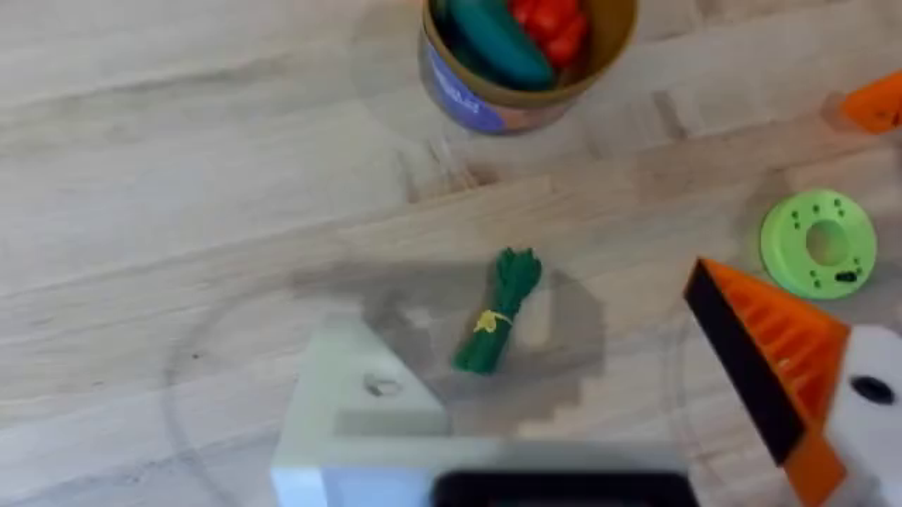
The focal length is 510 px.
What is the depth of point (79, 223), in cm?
37.6
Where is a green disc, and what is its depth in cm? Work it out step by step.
Position in the image: (819, 238)
Edges: (761, 245), (875, 245)
Size in the image = 875 - 761 = 114 px
Actual size ≈ 9.0 cm
Depth = focal length * actual size / size in the image = 510 * 9.0 / 114 = 40.3 cm
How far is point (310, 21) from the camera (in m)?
0.408
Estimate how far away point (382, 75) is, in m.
0.408
